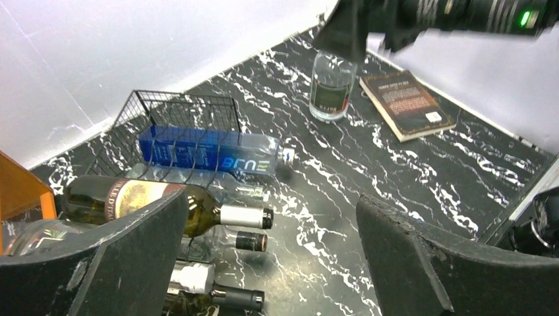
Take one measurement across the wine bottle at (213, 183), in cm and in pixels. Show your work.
Actual span ≈ 28.2 cm
Opposite edges: (127, 173), (263, 189)
Span in pixels = √((263 − 127)² + (189 − 173)²) = 137 px
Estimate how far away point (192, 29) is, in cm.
69.7
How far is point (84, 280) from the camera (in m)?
0.07
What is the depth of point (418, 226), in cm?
9.4
